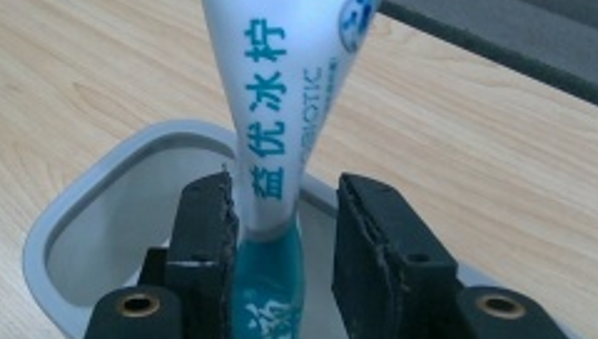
1. quick q: the spot at column 13, row 81 farther from cam than the grey cup located at column 85, row 205?
Yes
2. How far apart are the grey cup located at column 85, row 205 and the spot at column 170, row 163 in real space, point to point in centimetres? Just the number.
3.3
3. Between the spot at column 596, row 250 and the spot at column 464, row 33, what's closest to the camera?
spot at column 596, row 250
4. Give me the range from the camera to the spot at column 579, row 245. Use centimetres. Just the number.
29.9
5. Say how far the spot at column 464, row 33 is from the spot at column 198, row 43. Use centimetres. Just the number.
112.1
6. Which is farther away in this picture, the spot at column 170, row 163 or the spot at column 509, row 98?
spot at column 509, row 98
7. How far off is the spot at column 198, row 43 from whoever took this picture in centimetres? Just the number.
36.3
